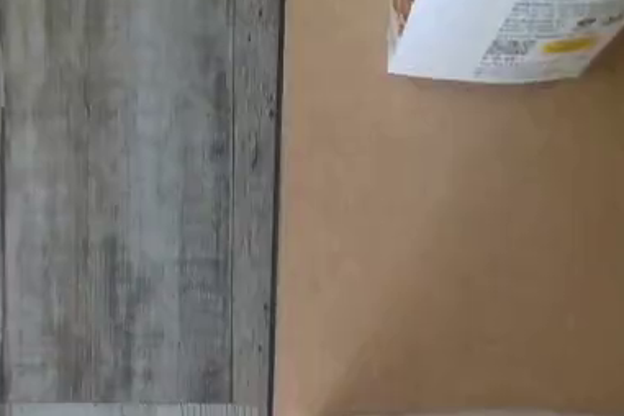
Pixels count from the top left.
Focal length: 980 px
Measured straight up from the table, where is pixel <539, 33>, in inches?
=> 1.8 inches
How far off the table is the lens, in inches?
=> 11.5 inches
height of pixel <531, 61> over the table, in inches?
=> 0.9 inches
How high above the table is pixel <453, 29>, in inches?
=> 1.7 inches
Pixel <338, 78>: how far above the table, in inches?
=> 0.0 inches
